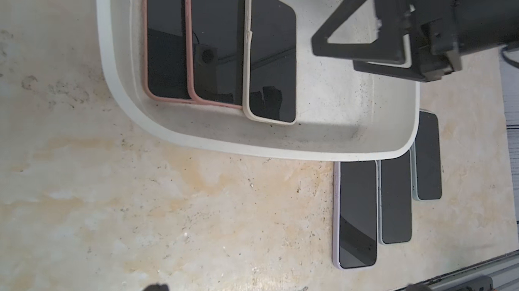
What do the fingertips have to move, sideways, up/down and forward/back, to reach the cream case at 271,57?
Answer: 1 cm to the left, 3 cm up, 25 cm forward.
